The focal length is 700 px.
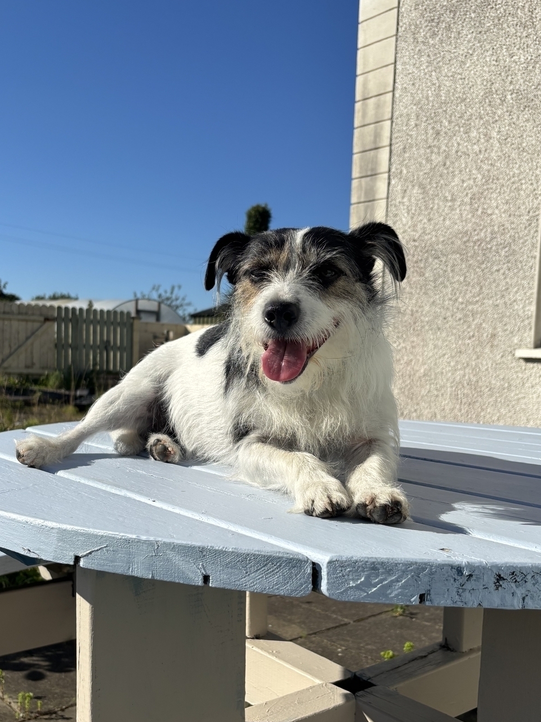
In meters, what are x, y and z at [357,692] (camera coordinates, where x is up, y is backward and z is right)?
(-1.00, -2.06, 0.26)

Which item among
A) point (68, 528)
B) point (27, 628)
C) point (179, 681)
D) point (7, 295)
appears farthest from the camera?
point (7, 295)

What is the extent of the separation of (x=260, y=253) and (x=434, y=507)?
2.54ft

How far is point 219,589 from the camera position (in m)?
1.66

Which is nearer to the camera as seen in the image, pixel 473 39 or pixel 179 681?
pixel 179 681

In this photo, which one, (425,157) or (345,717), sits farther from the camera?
(425,157)

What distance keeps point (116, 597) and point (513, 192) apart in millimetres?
5431

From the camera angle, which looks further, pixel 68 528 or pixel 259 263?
pixel 259 263

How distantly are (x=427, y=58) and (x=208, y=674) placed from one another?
6.19 metres

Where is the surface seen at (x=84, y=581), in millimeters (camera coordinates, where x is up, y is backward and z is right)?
(-455, -1402, -383)

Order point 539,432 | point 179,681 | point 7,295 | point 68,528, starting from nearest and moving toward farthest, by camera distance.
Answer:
point 68,528 < point 179,681 < point 539,432 < point 7,295

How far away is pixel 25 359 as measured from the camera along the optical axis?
55.1ft

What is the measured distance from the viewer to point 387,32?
684cm

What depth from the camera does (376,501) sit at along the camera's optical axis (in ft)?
4.25

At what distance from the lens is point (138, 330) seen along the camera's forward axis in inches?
731

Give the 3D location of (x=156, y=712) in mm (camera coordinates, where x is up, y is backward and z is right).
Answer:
(-802, -1534, -260)

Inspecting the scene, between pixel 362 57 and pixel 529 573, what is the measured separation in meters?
6.93

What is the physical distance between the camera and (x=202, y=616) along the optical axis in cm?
160

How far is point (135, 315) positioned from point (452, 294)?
16467 mm

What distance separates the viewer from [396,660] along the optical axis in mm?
2474

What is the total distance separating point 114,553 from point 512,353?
5.42 meters

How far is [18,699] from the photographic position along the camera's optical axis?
278 centimetres

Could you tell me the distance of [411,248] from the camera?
21.8 feet
